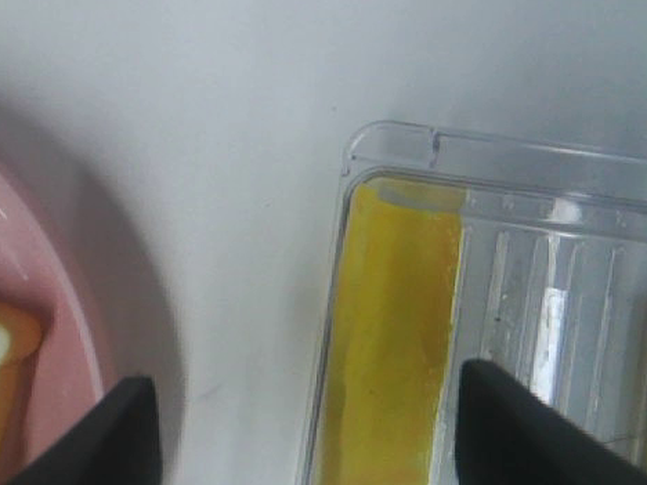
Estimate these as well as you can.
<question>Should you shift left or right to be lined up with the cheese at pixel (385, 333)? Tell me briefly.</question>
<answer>Right!</answer>
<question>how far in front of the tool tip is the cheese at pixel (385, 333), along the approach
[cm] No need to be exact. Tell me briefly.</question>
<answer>Something like 7 cm.</answer>
